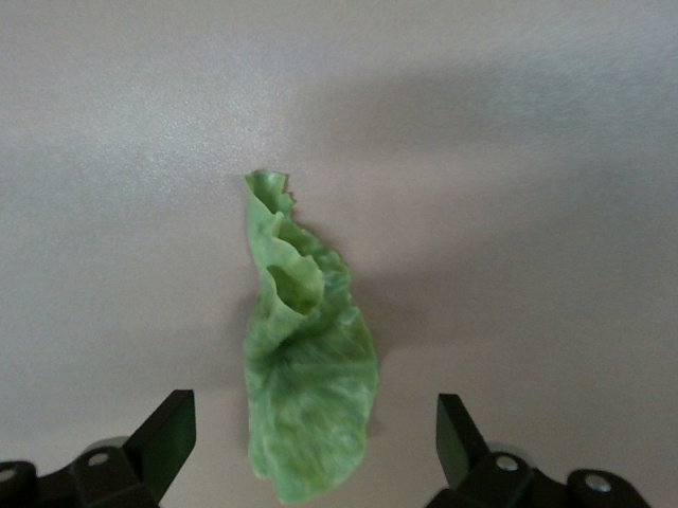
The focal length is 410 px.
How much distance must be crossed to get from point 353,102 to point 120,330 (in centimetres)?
15.8

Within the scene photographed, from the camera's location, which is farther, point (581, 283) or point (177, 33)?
point (581, 283)

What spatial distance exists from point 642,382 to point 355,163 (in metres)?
0.18

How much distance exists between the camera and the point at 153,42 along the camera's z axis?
164mm

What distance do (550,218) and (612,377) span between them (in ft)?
0.31

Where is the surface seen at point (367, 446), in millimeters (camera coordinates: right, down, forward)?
(14, 103, 224)

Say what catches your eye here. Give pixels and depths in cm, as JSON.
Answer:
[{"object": "lettuce", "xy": [302, 370], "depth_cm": 20.0}]

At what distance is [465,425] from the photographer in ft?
0.41

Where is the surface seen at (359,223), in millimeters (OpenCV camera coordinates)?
(8, -16, 185)

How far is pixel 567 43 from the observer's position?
0.16 m

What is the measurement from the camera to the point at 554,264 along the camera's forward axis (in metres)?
0.19

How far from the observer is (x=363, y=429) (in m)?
0.21

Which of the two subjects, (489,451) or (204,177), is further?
(204,177)

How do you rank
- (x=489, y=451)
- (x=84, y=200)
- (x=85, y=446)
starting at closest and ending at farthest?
(x=489, y=451), (x=84, y=200), (x=85, y=446)

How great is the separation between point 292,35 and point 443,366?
16.6 cm

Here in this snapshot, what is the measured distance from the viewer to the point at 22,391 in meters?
0.22

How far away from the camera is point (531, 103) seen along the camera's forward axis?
16.8 cm

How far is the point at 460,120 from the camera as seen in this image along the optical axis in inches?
6.73
